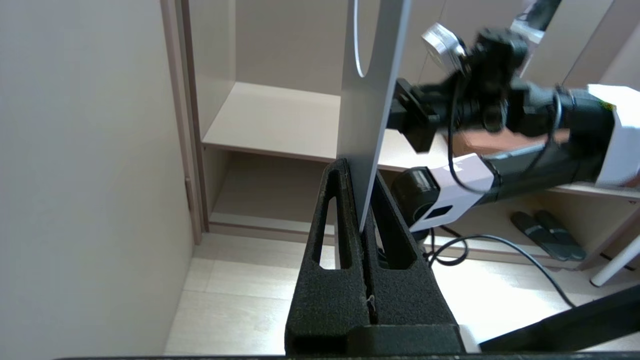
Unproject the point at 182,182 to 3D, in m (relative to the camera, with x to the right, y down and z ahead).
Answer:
(-0.390, -0.005, 0.931)

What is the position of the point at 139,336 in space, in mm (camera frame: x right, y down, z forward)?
(-386, 329, 696)

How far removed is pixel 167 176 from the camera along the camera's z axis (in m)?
0.809

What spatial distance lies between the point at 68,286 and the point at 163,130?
407 mm

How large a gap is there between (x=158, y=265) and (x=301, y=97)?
808 millimetres

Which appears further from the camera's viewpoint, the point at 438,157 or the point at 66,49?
the point at 438,157

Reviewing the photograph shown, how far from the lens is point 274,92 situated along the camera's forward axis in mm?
1285

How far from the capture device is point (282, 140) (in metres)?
1.043

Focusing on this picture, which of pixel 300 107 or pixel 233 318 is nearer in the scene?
pixel 233 318

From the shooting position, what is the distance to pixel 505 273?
126.0 cm

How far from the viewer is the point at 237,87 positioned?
126.9 centimetres

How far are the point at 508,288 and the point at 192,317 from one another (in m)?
1.106

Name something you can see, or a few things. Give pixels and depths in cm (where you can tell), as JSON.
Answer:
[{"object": "sign", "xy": [367, 100]}, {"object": "shelf", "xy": [270, 120], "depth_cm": 112.1}]

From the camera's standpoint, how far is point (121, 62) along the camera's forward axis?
0.549m

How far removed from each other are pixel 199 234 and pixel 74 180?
2.298ft

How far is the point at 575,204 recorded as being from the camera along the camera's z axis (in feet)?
4.330

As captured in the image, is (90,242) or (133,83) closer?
(90,242)

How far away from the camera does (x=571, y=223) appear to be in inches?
52.44
